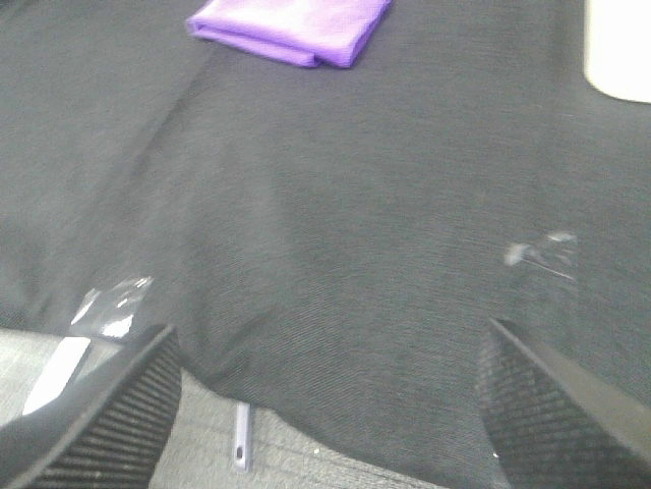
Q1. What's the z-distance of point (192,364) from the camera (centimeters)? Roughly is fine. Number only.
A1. 34

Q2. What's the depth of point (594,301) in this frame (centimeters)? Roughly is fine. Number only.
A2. 34

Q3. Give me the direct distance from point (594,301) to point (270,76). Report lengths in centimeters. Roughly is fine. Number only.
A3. 34

